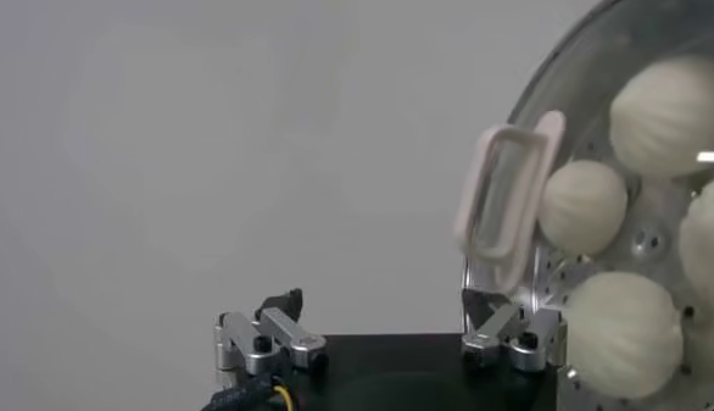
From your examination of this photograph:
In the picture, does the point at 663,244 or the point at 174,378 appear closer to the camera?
the point at 663,244

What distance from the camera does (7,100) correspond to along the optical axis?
22.00 inches

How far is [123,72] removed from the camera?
1.833 feet

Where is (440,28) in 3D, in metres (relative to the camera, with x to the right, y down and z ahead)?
(0.121, -0.255, 0.572)

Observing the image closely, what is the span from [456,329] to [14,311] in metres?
0.633

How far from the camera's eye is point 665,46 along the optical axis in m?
0.273

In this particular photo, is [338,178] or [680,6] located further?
[338,178]

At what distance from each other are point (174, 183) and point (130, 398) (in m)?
0.313

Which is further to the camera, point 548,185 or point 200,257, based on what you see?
point 200,257

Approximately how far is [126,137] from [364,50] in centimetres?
35.8

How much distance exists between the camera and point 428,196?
58.5cm

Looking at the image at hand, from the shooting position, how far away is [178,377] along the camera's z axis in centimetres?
57.5

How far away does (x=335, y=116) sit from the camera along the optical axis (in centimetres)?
57.1

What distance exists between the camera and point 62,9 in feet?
1.826

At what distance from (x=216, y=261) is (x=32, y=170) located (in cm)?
28.7

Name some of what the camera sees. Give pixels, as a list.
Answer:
- white handle (505, 199)

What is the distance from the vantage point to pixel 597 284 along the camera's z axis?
25.7 cm

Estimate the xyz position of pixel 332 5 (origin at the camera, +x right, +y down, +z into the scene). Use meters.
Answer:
(-0.035, -0.282, 0.562)
